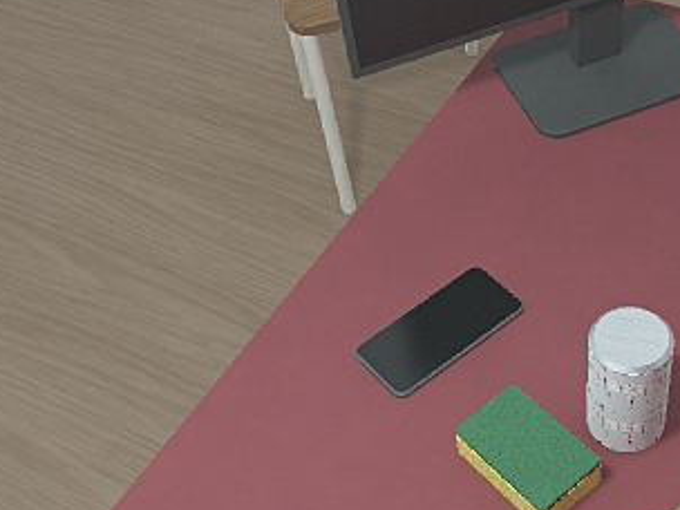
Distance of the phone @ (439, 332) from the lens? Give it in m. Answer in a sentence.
The estimated depth of the phone @ (439, 332) from the camera is 0.99 m.
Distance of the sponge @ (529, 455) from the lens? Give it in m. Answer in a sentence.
The estimated depth of the sponge @ (529, 455) from the camera is 0.85 m.
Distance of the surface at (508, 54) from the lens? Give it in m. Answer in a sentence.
The estimated depth of the surface at (508, 54) from the camera is 1.24 m.
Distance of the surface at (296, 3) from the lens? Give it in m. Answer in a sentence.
The estimated depth of the surface at (296, 3) from the camera is 1.85 m.
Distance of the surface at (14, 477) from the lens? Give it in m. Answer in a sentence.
The estimated depth of the surface at (14, 477) from the camera is 1.86 m.
